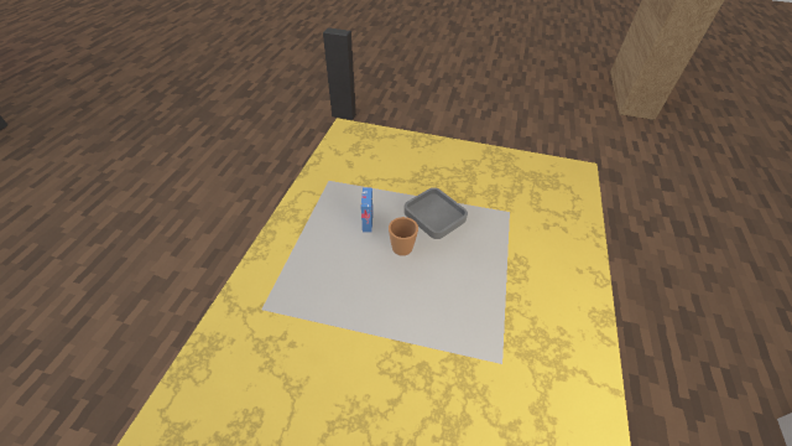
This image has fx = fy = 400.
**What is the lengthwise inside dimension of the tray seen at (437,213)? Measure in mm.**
81

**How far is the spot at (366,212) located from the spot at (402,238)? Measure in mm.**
77

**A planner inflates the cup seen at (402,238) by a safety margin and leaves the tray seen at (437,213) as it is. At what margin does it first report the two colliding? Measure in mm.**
32

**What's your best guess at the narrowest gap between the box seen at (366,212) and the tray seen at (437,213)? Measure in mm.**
54

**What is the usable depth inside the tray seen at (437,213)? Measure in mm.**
11

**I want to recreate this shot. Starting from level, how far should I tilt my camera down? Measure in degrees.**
47

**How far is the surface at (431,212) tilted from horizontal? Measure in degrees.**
0

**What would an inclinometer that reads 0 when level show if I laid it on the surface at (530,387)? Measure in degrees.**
0

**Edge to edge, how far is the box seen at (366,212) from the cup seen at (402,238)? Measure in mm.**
37

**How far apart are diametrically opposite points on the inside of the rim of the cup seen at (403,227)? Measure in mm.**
40

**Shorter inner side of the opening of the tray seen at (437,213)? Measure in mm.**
72

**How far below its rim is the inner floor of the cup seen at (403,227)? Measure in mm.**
41

